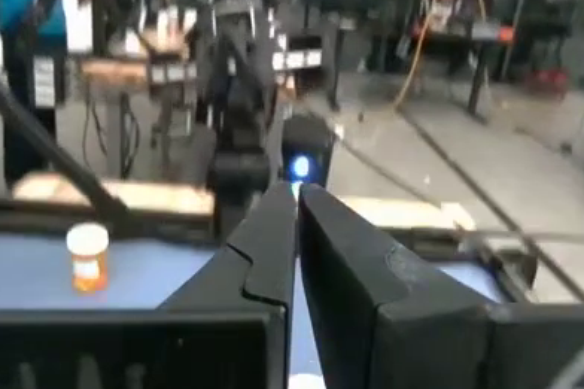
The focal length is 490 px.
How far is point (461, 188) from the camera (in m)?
2.780
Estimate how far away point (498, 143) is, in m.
3.625
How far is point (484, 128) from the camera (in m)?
3.961
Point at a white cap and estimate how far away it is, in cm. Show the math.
Position in the image: (88, 236)
Edge pixels: (66, 239), (108, 239)
Size in pixels = 108 − 66 = 42 px
True size ≈ 4.7 cm
Depth = focal length × true size / size in pixels = 490 × 4.7 / 42 = 54.8 cm
